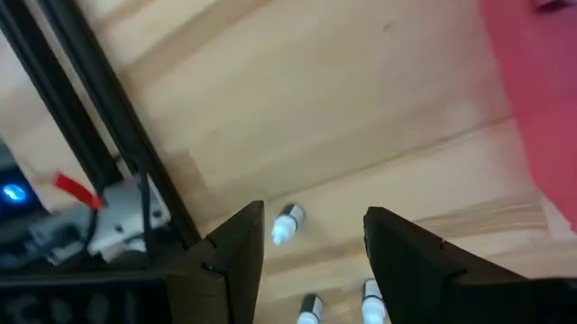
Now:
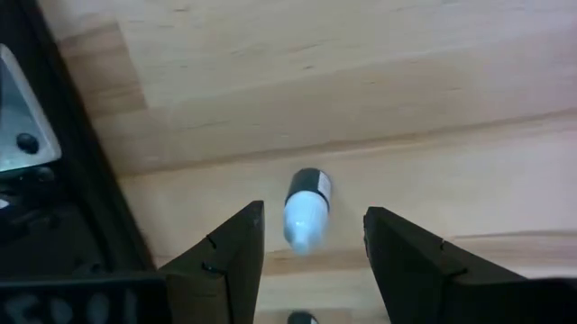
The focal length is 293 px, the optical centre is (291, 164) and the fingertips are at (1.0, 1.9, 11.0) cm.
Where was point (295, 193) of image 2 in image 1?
[278, 218]
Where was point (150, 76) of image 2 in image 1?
[205, 171]
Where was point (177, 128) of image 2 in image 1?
[222, 195]
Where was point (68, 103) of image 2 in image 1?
[170, 192]
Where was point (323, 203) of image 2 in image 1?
[294, 223]
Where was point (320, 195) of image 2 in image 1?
[293, 218]
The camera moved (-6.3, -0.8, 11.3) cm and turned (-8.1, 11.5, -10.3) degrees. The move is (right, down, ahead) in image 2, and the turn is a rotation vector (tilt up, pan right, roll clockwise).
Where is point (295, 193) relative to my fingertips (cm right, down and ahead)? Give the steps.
Same point in image 1: (278, 218)
Lens distortion: small
Without the rotation = (278, 218) rotated by (8.1, -11.5, 10.3) degrees = (213, 169)
Disparity in x = 213 - 295 = -82 px
Pixels from centre = 213 - 291 = -78 px
Depth = (focal length · move right - pixels from centre · move ahead) / disparity = (293 · (-6.3) - (-78) · 11.3) / (-82) = (-1845.9 - (-881.4)) / (-82) = -964.5 / (-82) = 11.8 cm
Right of the camera = (x - centre x) · depth / focal length = (295 - 291) · 11.8 / 293 = 0.2 cm
Down from the camera = (y - centre y) · depth / focal length = (193 - 164) · 11.8 / 293 = 1.2 cm
Offset = (right, down, depth) - fingertips = (0.2, 1.2, 11.8) - (1.0, 1.9, 11.0) = (-0.8, -0.7, 0.8) cm
Is that point where the fingertips would close? maybe
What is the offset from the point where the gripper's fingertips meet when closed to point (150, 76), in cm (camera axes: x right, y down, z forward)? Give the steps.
Same point in image 1: (205, 171)
Lens distortion: small
Without the rotation = (205, 171) rotated by (8.1, -11.5, 10.3) degrees = (139, 106)
Disparity in y = 106 - 76 = 30 px
Pixels from centre = 106 - 164 = -58 px
Depth = (focal length · move down - pixels from centre · move ahead) / disparity = (293 · (-0.8) - (-58) · 11.3) / 30 = (-234.4 - (-655.4)) / 30 = 421 / 30 = 14.0 cm
Right of the camera = (x - centre x) · depth / focal length = (150 - 291) · 14.0 / 293 = -6.7 cm
Down from the camera = (y - centre y) · depth / focal length = (76 - 164) · 14.0 / 293 = -4.2 cm
Offset = (right, down, depth) - fingertips = (-6.7, -4.2, 14.0) - (1.0, 1.9, 11.0) = (-7.7, -6.1, 3.0) cm
Is that point where the fingertips would close? no
